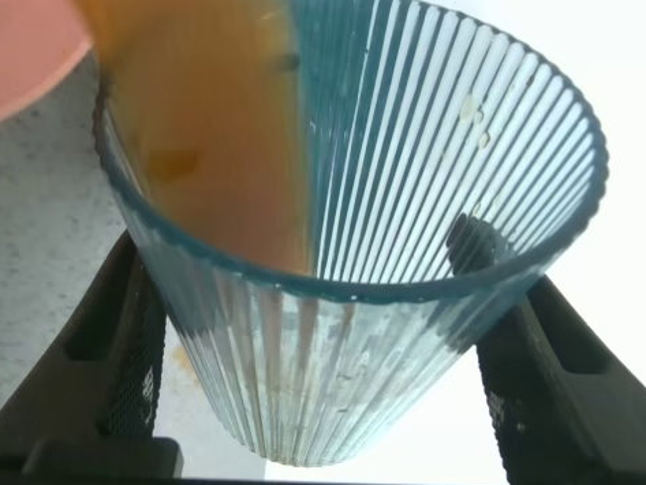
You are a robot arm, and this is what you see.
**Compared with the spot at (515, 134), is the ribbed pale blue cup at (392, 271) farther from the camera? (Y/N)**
Y.

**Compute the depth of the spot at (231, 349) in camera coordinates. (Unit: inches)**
3.1 in.

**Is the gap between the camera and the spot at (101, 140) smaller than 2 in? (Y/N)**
N.

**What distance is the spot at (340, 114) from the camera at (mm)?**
135 mm.

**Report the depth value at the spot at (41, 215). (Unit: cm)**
21.4 cm.

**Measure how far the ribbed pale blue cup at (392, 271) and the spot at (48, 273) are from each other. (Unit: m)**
0.194 m.

